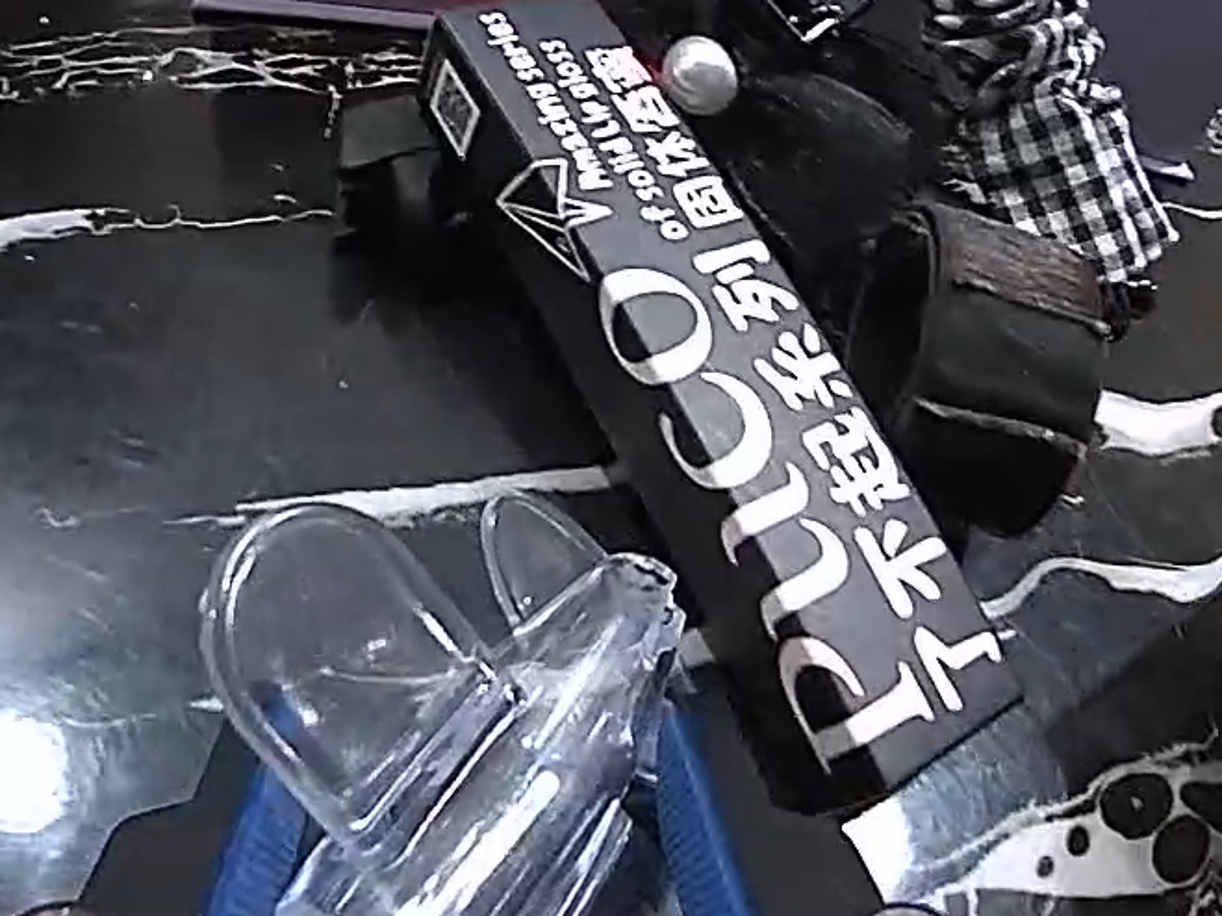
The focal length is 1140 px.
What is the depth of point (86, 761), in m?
0.125
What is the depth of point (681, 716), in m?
0.114
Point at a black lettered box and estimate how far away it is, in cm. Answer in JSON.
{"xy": [850, 640], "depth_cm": 12.3}
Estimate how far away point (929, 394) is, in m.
0.133
